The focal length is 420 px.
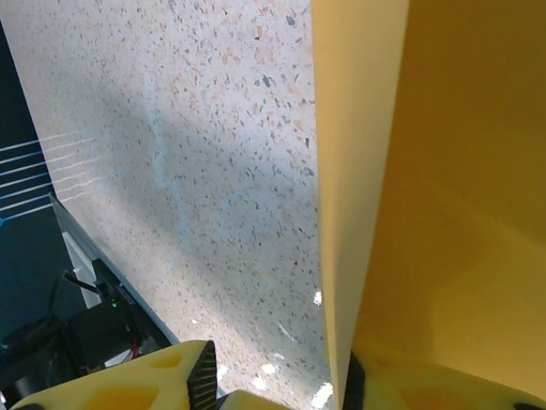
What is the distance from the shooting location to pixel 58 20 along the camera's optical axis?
33.9cm

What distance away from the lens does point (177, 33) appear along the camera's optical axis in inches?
7.93

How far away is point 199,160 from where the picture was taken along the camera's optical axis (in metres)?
0.228

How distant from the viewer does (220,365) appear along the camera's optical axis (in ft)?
1.049

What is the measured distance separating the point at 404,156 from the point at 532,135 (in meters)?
0.031

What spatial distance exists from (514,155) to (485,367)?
6.7 centimetres

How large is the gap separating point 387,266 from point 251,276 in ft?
0.363

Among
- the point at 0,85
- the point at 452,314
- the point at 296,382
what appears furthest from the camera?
the point at 0,85

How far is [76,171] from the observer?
1.559 feet

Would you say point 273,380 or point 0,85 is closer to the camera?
point 273,380

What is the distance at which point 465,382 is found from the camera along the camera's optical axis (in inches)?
2.70

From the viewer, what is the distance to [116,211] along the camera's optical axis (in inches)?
15.77

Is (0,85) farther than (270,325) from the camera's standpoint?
Yes

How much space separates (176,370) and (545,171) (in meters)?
0.087

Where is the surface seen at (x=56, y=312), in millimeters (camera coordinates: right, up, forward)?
(-233, -115, 444)

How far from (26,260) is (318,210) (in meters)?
0.698

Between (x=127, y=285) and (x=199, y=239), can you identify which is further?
(x=127, y=285)

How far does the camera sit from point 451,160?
104 mm

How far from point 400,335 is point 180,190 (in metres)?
0.168

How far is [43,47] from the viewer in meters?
0.405

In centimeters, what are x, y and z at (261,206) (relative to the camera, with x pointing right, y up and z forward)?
(-0.5, 0.0, 19.7)

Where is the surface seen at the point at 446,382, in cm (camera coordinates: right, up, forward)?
(2.9, -2.9, 6.9)

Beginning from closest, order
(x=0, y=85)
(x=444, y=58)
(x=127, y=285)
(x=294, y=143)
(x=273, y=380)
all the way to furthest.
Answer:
(x=444, y=58) → (x=294, y=143) → (x=273, y=380) → (x=127, y=285) → (x=0, y=85)
